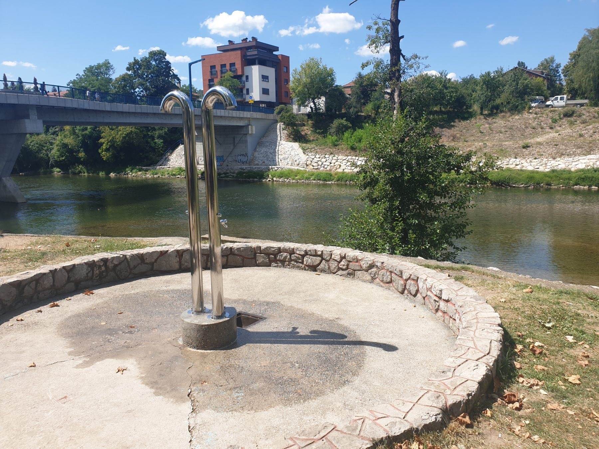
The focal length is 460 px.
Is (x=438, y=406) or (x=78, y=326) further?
(x=78, y=326)

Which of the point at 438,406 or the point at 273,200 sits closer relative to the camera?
the point at 438,406

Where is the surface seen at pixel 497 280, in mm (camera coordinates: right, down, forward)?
(3112, 877, 7262)

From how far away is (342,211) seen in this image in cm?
2203

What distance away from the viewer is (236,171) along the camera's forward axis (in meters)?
44.8

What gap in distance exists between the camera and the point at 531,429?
11.6ft

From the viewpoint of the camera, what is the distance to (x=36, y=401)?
399cm

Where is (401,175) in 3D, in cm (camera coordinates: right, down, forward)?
(236, -114, 1062)

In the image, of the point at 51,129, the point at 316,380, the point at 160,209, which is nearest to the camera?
the point at 316,380

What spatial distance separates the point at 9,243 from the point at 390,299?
985 cm

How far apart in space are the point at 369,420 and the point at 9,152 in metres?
29.2

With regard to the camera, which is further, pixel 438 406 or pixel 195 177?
pixel 195 177

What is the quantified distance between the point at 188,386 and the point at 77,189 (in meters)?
36.7

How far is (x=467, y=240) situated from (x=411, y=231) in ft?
19.3

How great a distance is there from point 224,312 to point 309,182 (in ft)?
108

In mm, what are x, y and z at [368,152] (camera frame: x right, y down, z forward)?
(1661, -1725, 11102)

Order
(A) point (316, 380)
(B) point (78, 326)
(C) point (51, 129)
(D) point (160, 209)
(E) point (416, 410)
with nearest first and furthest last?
1. (E) point (416, 410)
2. (A) point (316, 380)
3. (B) point (78, 326)
4. (D) point (160, 209)
5. (C) point (51, 129)

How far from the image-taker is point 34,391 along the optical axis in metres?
4.15

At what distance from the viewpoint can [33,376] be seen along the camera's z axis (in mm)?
4410

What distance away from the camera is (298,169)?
41500 millimetres

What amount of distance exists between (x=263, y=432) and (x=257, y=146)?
46009 millimetres

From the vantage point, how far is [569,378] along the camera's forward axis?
4.23 metres

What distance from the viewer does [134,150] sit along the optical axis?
2092 inches
